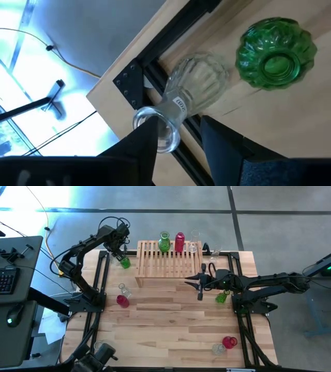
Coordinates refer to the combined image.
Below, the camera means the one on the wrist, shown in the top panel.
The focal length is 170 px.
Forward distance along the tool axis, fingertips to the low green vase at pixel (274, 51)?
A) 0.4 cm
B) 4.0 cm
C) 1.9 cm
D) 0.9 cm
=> B)
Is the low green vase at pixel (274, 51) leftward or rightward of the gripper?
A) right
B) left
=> A)
